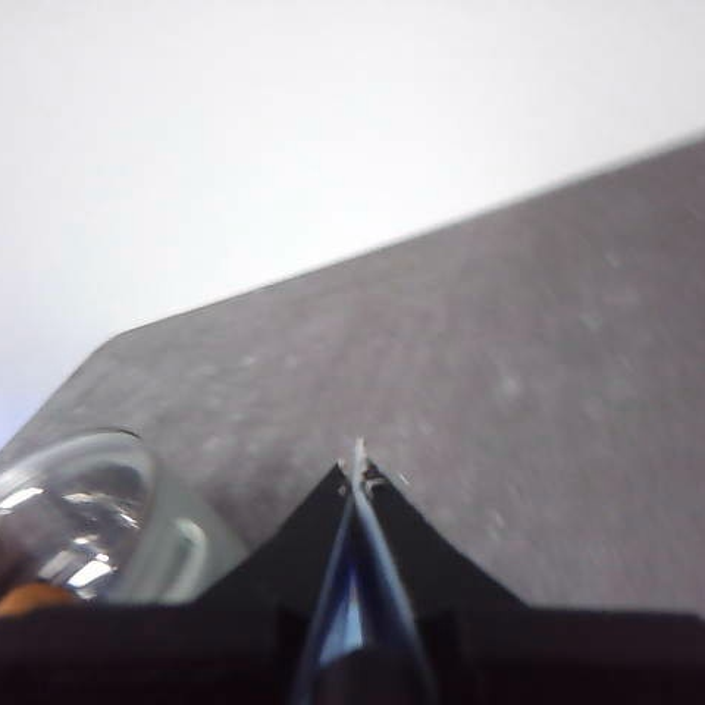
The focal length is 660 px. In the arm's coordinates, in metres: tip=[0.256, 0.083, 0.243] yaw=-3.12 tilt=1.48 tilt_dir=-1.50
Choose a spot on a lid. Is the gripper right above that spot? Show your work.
Lid: at (80, 492)
Where the gripper would land: below the image
Offset right in the image: about -0.270 m
Offset up in the image: about 0.265 m
Image right, in the arm's axes = (cos(yaw), sin(yaw)) = (cos(-3.12), sin(-3.12)) = (-1.000, -0.022)
Image up, in the arm's axes = (-sin(yaw), cos(yaw)) = (0.022, -1.000)
Move = offset right * image right + offset up * image up = -0.270 * (-1.000, -0.022) + 0.265 * (0.022, -1.000) = (0.276, -0.259) m
New position = tip + move = (0.256, 0.083) + (0.276, -0.259) = (0.532, -0.176) m
Length of the move = sqrt(0.276^2 + (-0.259)^2) = 0.378 m
Lined up (within 0.02 m)? 0.378 >= 0.02, so no
